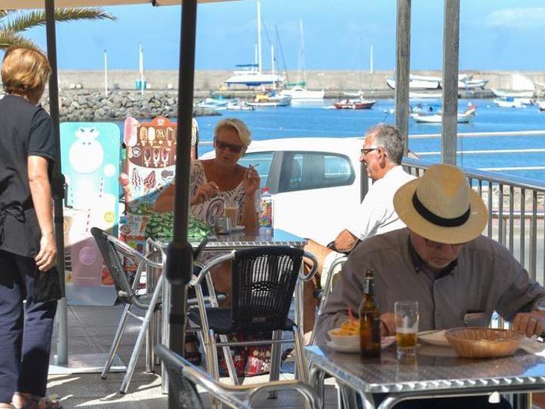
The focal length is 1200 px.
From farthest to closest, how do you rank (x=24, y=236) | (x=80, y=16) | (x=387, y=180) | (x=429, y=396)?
(x=80, y=16)
(x=387, y=180)
(x=24, y=236)
(x=429, y=396)

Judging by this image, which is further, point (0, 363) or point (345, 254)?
point (345, 254)

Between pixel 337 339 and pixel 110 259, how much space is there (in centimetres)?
316

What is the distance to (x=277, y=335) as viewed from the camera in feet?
20.8

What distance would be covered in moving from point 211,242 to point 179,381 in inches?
135

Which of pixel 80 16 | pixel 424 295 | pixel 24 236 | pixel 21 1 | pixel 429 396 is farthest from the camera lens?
pixel 80 16

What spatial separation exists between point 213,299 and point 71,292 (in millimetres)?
3282

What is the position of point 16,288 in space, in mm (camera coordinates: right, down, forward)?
(-1186, 390, 5633)

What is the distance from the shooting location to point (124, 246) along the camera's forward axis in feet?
21.3

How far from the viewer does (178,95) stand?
11.6 ft

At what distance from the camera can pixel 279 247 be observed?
19.2ft

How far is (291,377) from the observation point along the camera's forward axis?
7.09 m

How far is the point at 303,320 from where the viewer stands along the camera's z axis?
6.77 metres

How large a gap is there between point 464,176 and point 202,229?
2831mm

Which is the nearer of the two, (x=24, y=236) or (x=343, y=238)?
(x=24, y=236)

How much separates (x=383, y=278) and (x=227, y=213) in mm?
3023

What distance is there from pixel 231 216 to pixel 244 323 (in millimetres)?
1274

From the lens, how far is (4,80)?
5576 mm

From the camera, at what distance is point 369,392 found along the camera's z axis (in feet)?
11.0

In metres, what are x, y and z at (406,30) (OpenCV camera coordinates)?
(1.00, -1.29, 8.85)

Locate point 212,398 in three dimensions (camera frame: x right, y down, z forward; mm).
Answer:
(-273, 888, 5518)

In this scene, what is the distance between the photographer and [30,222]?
18.2 feet

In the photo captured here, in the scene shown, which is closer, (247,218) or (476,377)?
(476,377)
